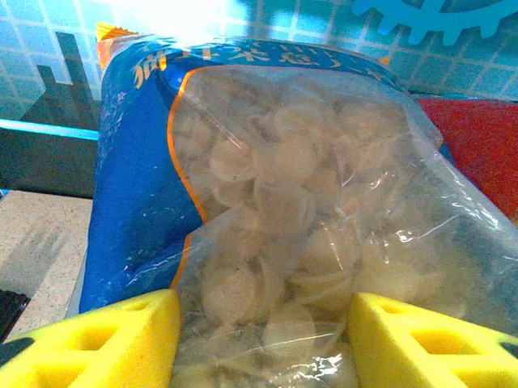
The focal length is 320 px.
(1) Find the left/right offset of the red bag at 477,153 relative to the tips of the gripper. Answer in meters. No need to be exact. Use signs: + is right.
Solution: +0.11
(2) Work out how far the red bag at 477,153 is from the camera's viewpoint. Answer in meters. No need to be exact.
Solution: 0.16
(3) I want to point straight at the red bag at 477,153. In my camera view, up or down?
Solution: up
